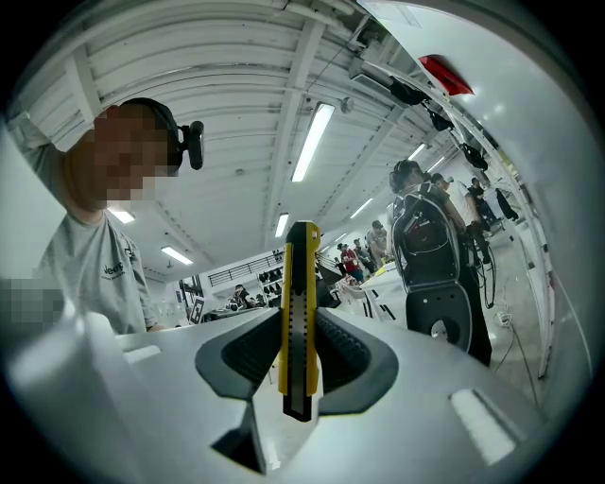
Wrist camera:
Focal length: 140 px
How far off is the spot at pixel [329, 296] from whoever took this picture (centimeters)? The spot at pixel [329, 296] sits about 294.6 centimeters away.
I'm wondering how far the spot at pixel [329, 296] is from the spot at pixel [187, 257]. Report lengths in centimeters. Looks like 335.0 centimeters.
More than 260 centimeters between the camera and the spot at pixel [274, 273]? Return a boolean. true
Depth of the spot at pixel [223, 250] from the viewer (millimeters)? That's 4033 millimeters.
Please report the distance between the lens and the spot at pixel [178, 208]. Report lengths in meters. Close to 1.974 meters.
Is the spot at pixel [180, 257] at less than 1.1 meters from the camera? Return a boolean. false
